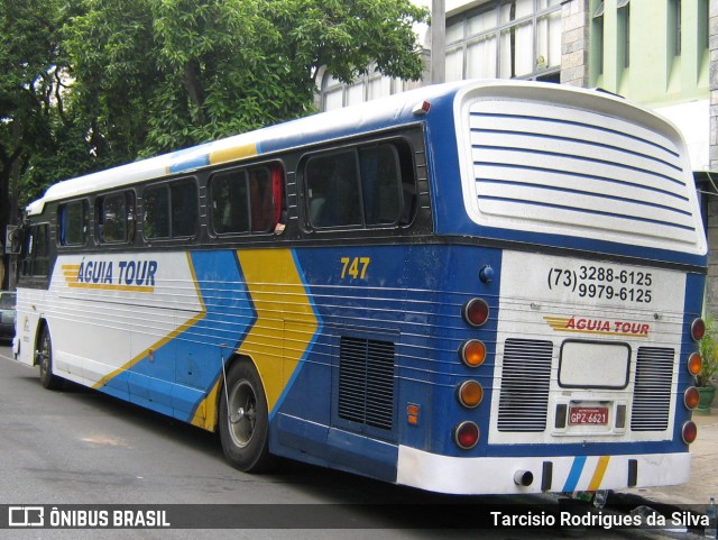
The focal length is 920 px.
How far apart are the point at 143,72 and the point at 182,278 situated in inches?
335

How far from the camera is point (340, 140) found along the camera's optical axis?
24.6 ft

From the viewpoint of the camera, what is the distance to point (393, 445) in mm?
6672

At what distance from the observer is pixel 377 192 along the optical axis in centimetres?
708

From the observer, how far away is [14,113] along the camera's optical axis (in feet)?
89.9

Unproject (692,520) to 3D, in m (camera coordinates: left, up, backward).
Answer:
(-2.78, -2.08, -7.68)

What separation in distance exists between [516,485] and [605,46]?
11194 mm

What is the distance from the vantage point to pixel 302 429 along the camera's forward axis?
7.80 meters

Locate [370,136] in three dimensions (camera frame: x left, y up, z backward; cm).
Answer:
(-9, 103, -714)

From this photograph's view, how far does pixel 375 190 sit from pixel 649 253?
86.5 inches

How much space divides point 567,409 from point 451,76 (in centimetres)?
1587

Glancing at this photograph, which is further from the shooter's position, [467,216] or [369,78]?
[369,78]

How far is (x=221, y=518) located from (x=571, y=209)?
3585 mm

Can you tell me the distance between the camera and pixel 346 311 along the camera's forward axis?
24.1 ft

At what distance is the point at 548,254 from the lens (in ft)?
21.9

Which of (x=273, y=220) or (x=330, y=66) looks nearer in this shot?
(x=273, y=220)

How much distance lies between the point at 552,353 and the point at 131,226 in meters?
6.65

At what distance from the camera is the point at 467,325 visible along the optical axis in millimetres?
6336

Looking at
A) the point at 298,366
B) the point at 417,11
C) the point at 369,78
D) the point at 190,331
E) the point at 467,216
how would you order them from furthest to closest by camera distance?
1. the point at 369,78
2. the point at 417,11
3. the point at 190,331
4. the point at 298,366
5. the point at 467,216

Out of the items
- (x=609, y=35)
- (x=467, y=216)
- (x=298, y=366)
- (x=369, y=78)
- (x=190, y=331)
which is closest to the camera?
(x=467, y=216)

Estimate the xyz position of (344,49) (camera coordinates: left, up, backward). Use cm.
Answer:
(27, 427, -1791)

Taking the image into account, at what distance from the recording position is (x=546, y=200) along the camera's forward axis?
6754 millimetres

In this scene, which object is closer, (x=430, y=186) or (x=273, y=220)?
(x=430, y=186)
